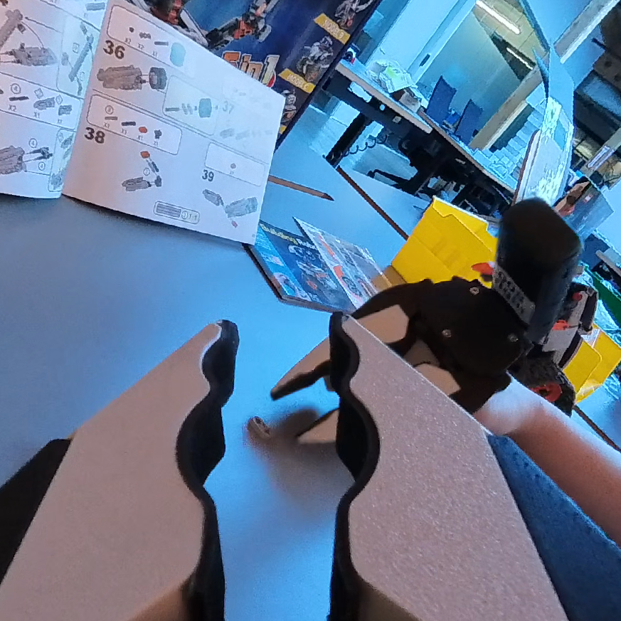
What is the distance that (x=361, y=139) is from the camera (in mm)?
4976

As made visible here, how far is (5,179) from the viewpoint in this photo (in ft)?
1.07

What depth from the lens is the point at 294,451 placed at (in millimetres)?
332

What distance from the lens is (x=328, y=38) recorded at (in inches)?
19.53

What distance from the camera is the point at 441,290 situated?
0.38 metres

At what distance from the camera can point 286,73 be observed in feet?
1.63

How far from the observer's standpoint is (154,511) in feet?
0.25

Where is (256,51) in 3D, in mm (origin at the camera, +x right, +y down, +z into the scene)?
(-43, -193, 463)

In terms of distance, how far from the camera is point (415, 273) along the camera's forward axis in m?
0.77

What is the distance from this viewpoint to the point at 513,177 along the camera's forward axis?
507.8 cm
